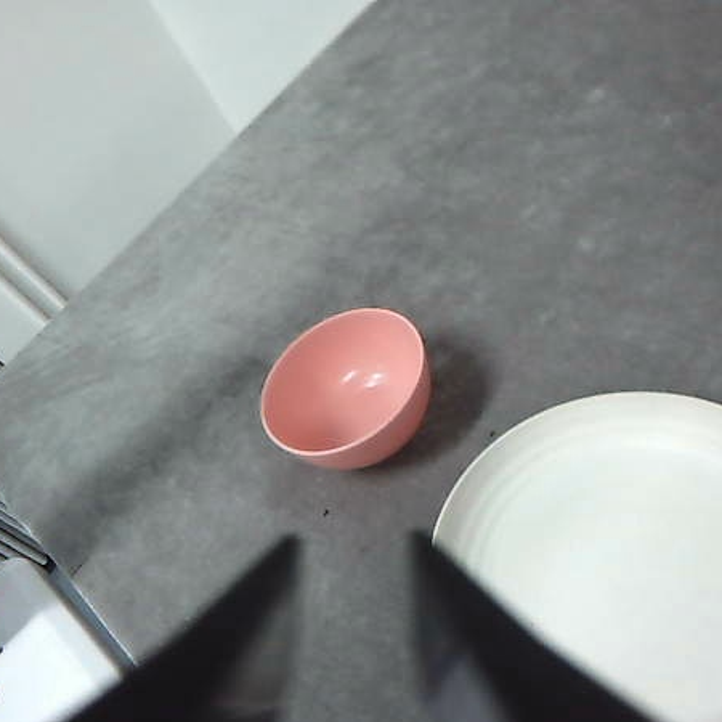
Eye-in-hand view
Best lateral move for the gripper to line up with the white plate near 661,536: right.
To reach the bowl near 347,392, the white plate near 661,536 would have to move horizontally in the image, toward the left.
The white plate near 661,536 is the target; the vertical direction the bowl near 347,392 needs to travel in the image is down.
